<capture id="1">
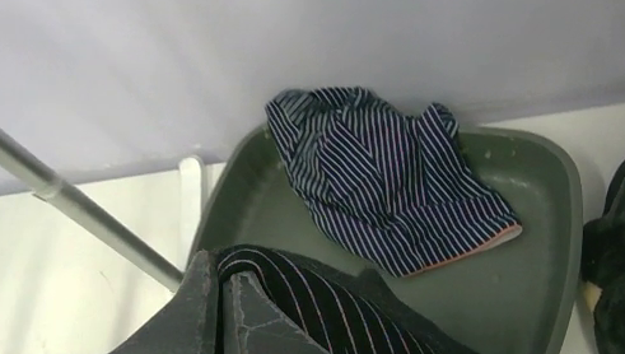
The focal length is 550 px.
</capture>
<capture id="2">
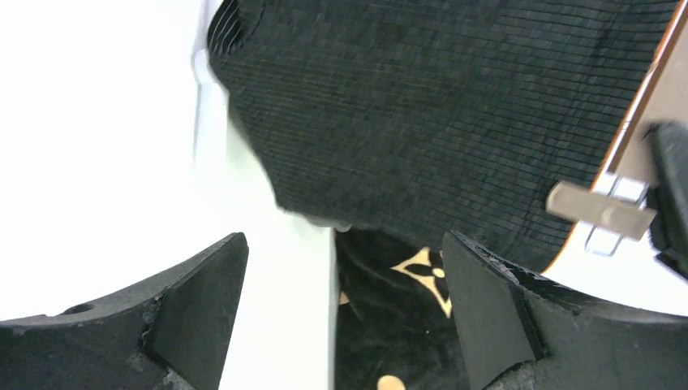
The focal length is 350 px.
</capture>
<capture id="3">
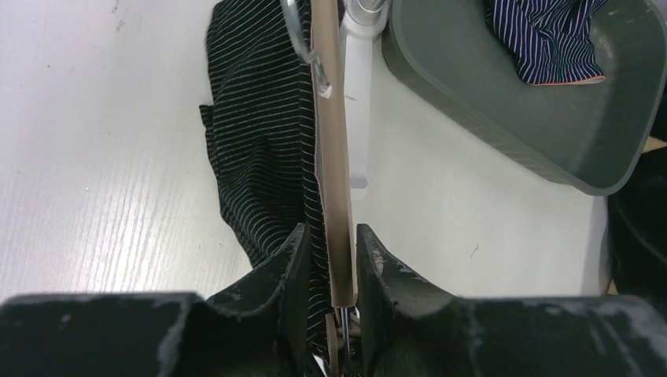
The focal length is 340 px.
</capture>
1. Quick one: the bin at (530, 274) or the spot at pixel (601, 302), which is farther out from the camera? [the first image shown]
The bin at (530, 274).
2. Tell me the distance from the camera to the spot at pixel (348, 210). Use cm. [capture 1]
58.6 cm.
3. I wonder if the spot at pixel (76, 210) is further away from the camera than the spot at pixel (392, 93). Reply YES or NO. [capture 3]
NO.
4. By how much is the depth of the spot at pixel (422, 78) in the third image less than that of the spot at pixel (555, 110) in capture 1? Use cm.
31.1 cm.
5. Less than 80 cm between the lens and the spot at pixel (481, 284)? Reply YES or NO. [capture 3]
YES.
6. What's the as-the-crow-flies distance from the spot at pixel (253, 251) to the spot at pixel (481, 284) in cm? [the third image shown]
27.4 cm.
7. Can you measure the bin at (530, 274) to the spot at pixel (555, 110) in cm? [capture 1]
19.2 cm.
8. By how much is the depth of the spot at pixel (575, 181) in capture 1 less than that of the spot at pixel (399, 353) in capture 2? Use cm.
10.2 cm.
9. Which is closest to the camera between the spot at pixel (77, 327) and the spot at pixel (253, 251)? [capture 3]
The spot at pixel (77, 327).
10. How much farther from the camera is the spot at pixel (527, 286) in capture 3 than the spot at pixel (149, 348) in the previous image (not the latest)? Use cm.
35.0 cm.
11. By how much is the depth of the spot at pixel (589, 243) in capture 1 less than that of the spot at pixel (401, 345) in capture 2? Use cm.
12.7 cm.
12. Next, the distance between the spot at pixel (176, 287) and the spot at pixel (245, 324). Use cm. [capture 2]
38.7 cm.
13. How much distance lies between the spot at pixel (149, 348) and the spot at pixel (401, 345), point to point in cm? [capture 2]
60.3 cm.
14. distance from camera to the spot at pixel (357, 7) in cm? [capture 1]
52.2 cm.
